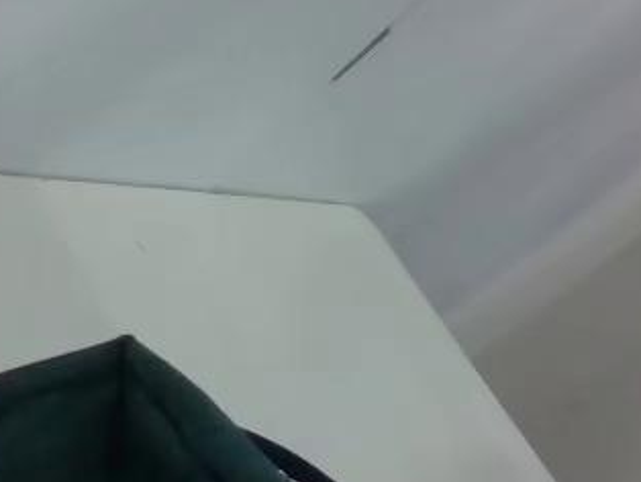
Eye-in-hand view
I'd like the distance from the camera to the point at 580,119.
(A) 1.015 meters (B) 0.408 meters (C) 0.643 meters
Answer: (A)
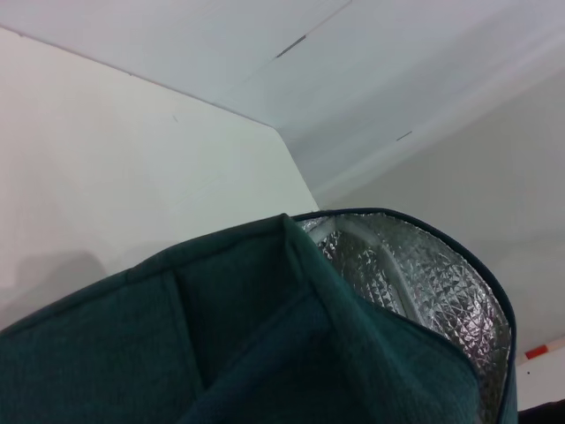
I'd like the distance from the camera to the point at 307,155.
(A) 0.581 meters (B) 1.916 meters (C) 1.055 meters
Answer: (C)
